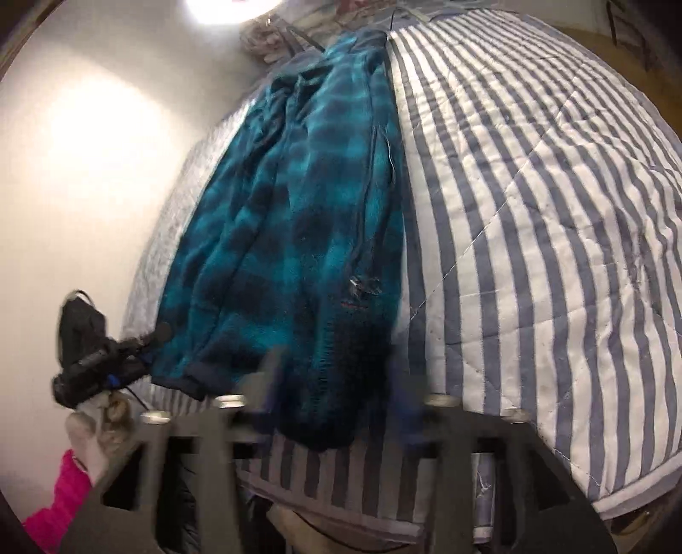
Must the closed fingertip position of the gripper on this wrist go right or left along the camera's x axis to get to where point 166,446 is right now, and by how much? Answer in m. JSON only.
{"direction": "left", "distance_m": 0.050}

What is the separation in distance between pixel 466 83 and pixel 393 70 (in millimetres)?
126

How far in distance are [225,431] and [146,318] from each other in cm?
42.0

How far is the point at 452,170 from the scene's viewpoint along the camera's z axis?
16.1 cm

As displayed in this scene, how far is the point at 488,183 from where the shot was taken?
141mm

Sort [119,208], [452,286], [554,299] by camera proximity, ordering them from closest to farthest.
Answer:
[554,299], [452,286], [119,208]

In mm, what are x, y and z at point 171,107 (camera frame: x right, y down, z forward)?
(-491, -532, 530)

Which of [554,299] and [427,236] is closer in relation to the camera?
[554,299]

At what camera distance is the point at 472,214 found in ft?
0.467

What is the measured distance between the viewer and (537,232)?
4.49 inches

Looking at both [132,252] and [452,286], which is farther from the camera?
[132,252]

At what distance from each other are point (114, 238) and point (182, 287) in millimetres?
430

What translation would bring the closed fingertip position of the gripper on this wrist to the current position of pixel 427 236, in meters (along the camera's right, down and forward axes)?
(0.056, -0.067, 0.026)

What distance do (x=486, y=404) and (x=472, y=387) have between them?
1.2 cm

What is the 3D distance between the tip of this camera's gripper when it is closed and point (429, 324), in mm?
53

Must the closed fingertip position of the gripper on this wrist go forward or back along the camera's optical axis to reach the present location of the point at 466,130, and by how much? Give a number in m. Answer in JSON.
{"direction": "forward", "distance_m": 0.033}

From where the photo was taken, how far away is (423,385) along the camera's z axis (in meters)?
0.084

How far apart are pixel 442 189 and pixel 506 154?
2.24 inches

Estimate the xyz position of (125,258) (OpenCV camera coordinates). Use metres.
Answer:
(-0.501, -0.063, 0.472)

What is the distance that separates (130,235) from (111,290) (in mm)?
143

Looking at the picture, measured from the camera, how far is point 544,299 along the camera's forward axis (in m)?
0.104

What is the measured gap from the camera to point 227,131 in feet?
1.680

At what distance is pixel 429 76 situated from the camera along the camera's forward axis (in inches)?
7.94

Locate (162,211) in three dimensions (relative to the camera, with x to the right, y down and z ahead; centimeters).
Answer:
(-45.2, -19.2, 55.4)

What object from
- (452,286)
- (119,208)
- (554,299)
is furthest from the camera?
(119,208)

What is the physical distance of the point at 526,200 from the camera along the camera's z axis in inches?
4.78

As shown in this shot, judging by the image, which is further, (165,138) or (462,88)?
(165,138)
